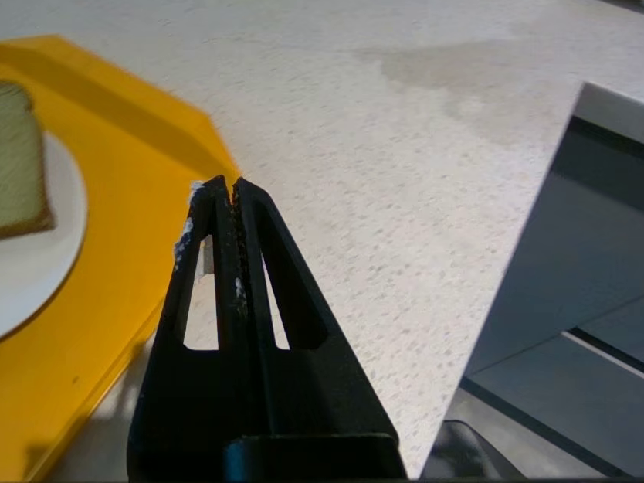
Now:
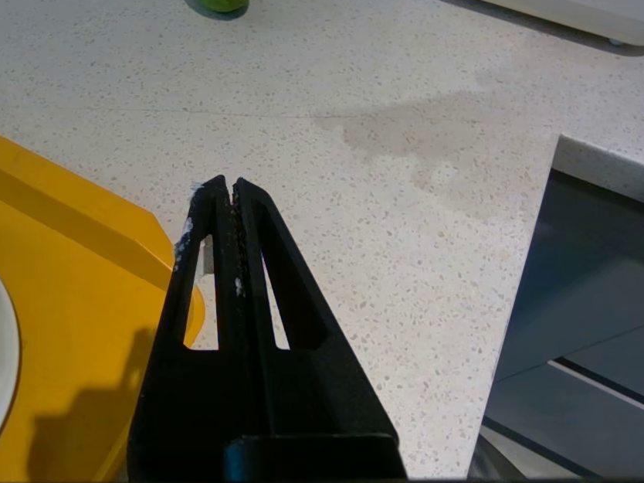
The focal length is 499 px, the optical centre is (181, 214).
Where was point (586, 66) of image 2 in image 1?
[616, 24]
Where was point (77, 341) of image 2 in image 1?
[135, 216]
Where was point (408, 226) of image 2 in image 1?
[435, 146]
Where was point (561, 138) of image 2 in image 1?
[586, 84]
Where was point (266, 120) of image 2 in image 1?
[311, 52]
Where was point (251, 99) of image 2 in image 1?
[298, 34]
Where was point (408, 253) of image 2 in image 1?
[433, 167]
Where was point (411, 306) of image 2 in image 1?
[434, 210]
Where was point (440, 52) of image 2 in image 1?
[476, 5]
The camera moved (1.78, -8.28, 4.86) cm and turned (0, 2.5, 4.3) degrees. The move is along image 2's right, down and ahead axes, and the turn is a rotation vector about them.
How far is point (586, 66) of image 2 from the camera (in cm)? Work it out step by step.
In image 1: (616, 24)
Lens distortion: too large to triangulate
Depth ≈ 46.4 cm
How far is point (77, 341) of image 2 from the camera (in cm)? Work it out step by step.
In image 1: (135, 216)
Lens distortion: small
Corrected for the turn = (135, 216) rotated by (0, -2.5, -4.3) degrees = (113, 220)
Parallax in y = 220 − 341 = -121 px
Pixels from centre = 220 − 214 = 6 px
Depth = (focal length × move down − pixels from centre × move ahead) ÷ parallax = (499 × (-8.28) − 6 × 4.86) ÷ (-121) = (-4131.72 − 29.16) ÷ (-121) = -4160.88 ÷ (-121) = 34.4 cm
